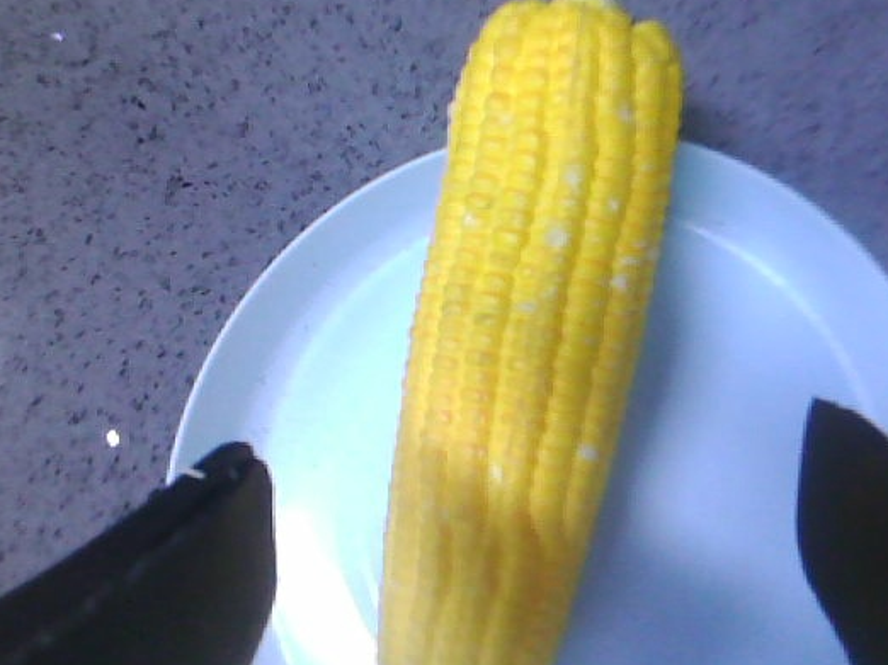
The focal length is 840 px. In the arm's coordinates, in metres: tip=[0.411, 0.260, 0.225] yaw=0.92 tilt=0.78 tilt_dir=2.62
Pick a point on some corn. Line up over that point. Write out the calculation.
Corn: pixel (562, 133)
Where the gripper would land: (585, 540)
Gap right in the picture ≈ 0.002 m
Gap up in the picture ≈ 0.075 m
Picture right, in the arm's axes = (cos(yaw), sin(yaw)) = (cos(0.92), sin(0.92)) = (0.606, 0.796)
Picture up, in the arm's axes = (-sin(yaw), cos(yaw)) = (-0.796, 0.606)
Move = gap right × picture right + gap up × picture up = 0.002 × (0.606, 0.796) + 0.075 × (-0.796, 0.606) = (-0.058, 0.047) m
Target = tip + move = (0.411, 0.260) + (-0.058, 0.047) = (0.353, 0.307) m
Distance to move = √((-0.058)² + 0.047²) = 0.075 m
Lined up to begin with (within 0.02 m)? 0.075 ≥ 0.02, so no
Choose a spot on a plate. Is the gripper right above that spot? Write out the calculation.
Plate: pixel (774, 313)
Where the gripper would land: (585, 540)
Gap right in the picture ≈ 0.047 m
Gap up in the picture ≈ 0.055 m
Picture right, in the arm's axes = (cos(yaw), sin(yaw)) = (cos(0.92), sin(0.92)) = (0.606, 0.796)
Picture up, in the arm's axes = (-sin(yaw), cos(yaw)) = (-0.796, 0.606)
Move = gap right × picture right + gap up × picture up = 0.047 × (0.606, 0.796) + 0.055 × (-0.796, 0.606) = (-0.015, 0.071) m
Target = tip + move = (0.411, 0.260) + (-0.015, 0.071) = (0.396, 0.331) m
Distance to move = √((-0.015)² + 0.071²) = 0.073 m
Lined up (within 0.02 m)? 0.073 ≥ 0.02, so no
